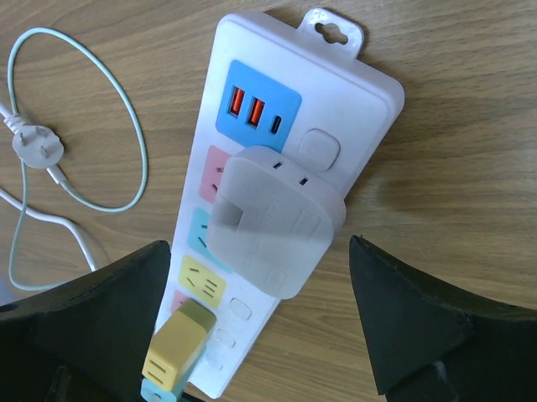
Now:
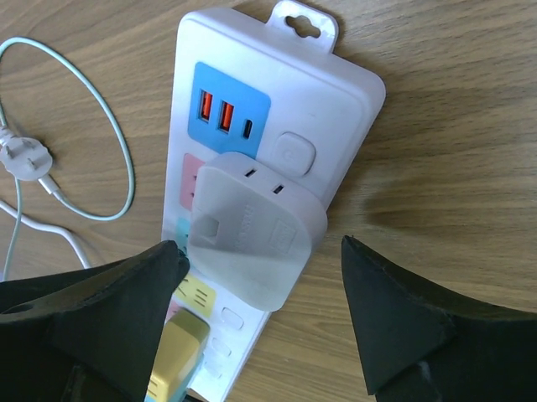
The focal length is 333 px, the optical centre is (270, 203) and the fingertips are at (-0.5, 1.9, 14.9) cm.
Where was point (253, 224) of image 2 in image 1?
[278, 213]
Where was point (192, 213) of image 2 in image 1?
[215, 203]
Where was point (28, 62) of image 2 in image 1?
[49, 52]
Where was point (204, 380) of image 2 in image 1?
[204, 372]
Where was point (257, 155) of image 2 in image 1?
[283, 149]
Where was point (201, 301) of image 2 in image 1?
[210, 291]
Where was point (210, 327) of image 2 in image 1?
[216, 318]
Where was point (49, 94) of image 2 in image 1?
[68, 84]
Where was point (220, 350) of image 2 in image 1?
[224, 341]
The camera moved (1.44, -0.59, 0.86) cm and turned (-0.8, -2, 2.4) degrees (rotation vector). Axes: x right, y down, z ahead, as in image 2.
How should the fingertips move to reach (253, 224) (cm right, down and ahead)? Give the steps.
Match in image 1: (278, 213)
Lens distortion: small
With the camera's turn undone = (278, 213) rotated by (0.8, 2, -2.4) degrees = (290, 208)
Disparity in x = 290 - 253 = 37 px
Pixels from centre = 290 - 270 = 20 px
Depth = (focal length * move right - pixels from centre * move ahead) / disparity = (333 * 1.44 - 20 * 0.86) / 37 = (479.52 - 17.2) / 37 = 462.32 / 37 = 12.5 cm
Right of the camera = (x - centre x) * depth / focal length = (253 - 270) * 12.5 / 333 = -0.6 cm
Down from the camera = (y - centre y) * depth / focal length = (224 - 203) * 12.5 / 333 = 0.8 cm
Offset = (right, down, depth) - fingertips = (-0.6, 0.8, 12.5) - (-0.5, 1.9, 14.9) = (-0.1, -1.1, -2.4) cm
Would the fingertips close on that exact spot? no
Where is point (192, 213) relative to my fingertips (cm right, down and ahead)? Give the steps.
Match in image 1: (215, 203)
Lens distortion: small
With the camera's turn undone = (215, 203) rotated by (0.8, 2, -2.4) degrees = (227, 200)
Disparity in x = 227 - 192 = 35 px
Pixels from centre = 227 - 270 = -43 px
Depth = (focal length * move right - pixels from centre * move ahead) / disparity = (333 * 1.44 - (-43) * 0.86) / 35 = (479.52 - (-36.98)) / 35 = 516.5 / 35 = 14.8 cm
Right of the camera = (x - centre x) * depth / focal length = (192 - 270) * 14.8 / 333 = -3.5 cm
Down from the camera = (y - centre y) * depth / focal length = (213 - 203) * 14.8 / 333 = 0.4 cm
Offset = (right, down, depth) - fingertips = (-3.5, 0.4, 14.8) - (-0.5, 1.9, 14.9) = (-3.0, -1.5, -0.1) cm
Would the fingertips close on that exact spot? maybe
